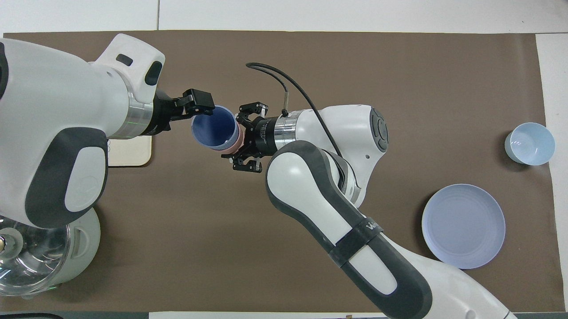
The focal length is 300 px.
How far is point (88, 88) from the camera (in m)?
0.290
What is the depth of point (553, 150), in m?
0.822
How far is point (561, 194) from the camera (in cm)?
84.4
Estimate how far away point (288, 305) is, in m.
0.814
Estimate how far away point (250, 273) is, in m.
0.819
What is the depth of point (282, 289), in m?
0.818
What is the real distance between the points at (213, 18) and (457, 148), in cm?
80.4
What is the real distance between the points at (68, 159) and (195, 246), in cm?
60.7
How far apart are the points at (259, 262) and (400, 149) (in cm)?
50.5
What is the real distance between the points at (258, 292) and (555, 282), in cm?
79.7
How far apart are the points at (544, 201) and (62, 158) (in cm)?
109.2
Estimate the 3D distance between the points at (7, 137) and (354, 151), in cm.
38.6
